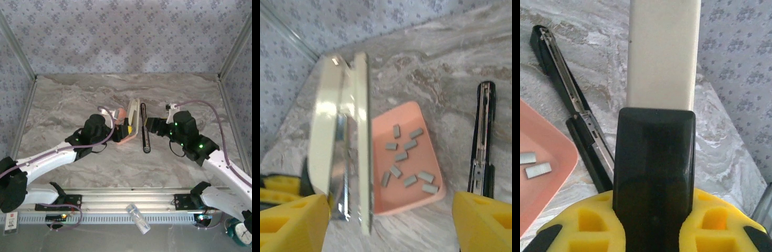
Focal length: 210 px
Would the gripper still be short of the lid near x=337, y=145 after advancing 0.04m in the direction it points? Yes or no?
=> yes
teleop check: sideways distance from claw to the lid near x=337, y=145, in m?
=> left by 0.041m
